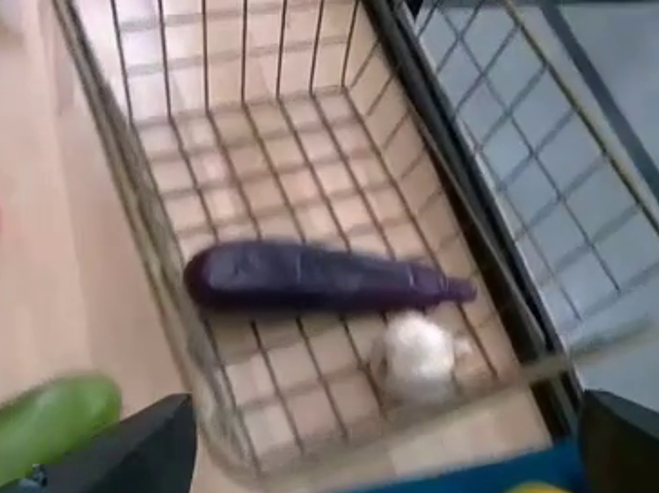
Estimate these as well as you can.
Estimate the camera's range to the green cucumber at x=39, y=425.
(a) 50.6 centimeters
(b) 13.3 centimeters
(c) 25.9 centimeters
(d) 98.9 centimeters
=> (c)
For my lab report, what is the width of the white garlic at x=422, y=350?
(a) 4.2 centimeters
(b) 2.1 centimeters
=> (a)
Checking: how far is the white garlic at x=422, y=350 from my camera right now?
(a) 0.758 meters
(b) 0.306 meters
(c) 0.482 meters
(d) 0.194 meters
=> (b)
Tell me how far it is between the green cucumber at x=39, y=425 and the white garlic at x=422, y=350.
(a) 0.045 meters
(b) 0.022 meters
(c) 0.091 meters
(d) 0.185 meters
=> (d)
